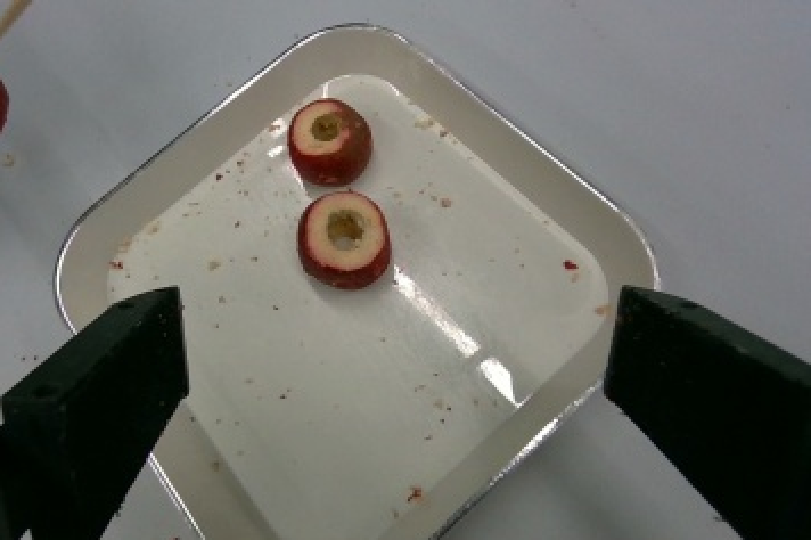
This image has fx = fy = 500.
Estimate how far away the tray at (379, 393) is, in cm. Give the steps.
True size ≈ 15.3 cm
Opposite edges: (155, 463), (537, 145)
Size in pixels = √((537 − 155)² + (463 − 145)²) = 497 px
Depth = focal length × true size ÷ size in pixels = 500 × 15.3 ÷ 497 = 15.4 cm
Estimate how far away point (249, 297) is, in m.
0.170
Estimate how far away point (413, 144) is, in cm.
17.9
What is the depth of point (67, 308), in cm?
16.3
